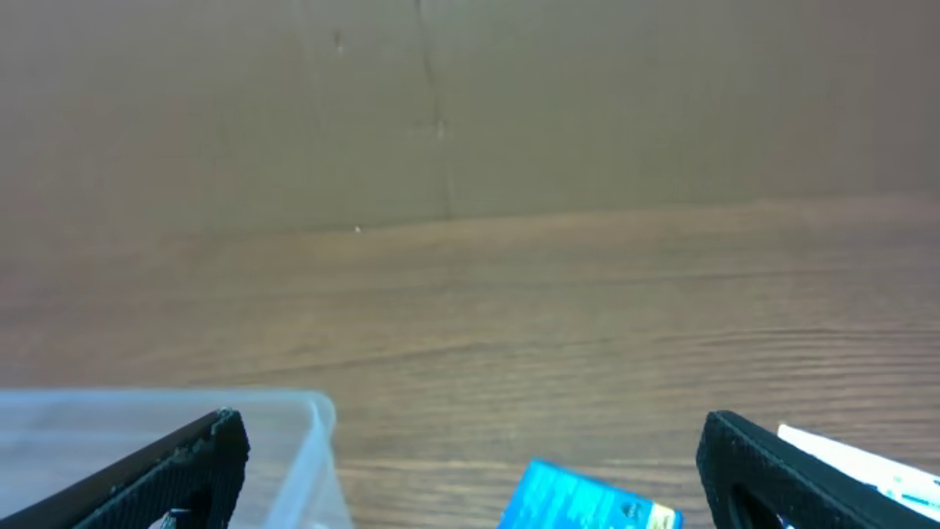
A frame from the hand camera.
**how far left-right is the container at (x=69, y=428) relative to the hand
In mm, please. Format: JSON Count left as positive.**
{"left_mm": 323}

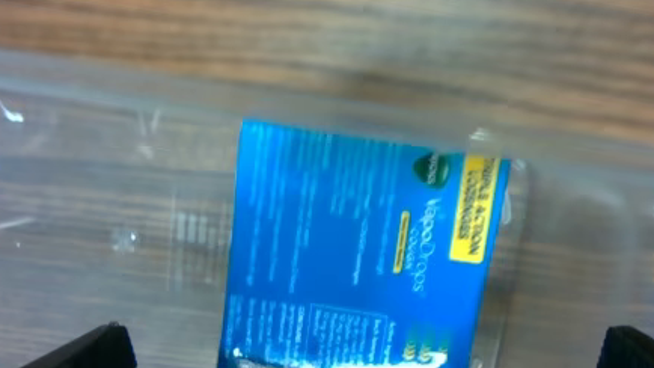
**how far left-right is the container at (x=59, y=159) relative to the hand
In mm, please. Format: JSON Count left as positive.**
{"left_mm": 114}

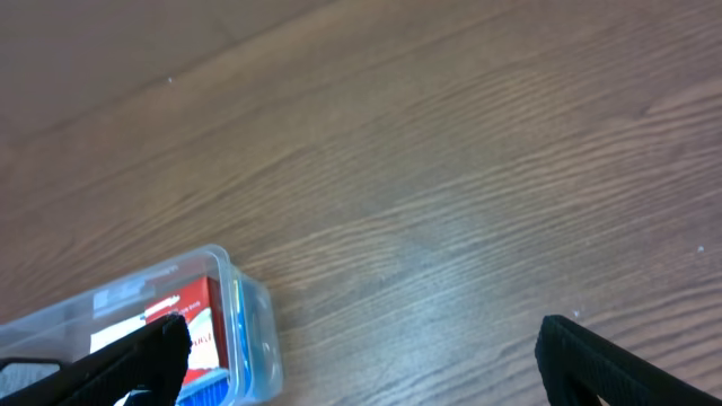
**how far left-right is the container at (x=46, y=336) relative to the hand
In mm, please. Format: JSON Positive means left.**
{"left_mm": 319}

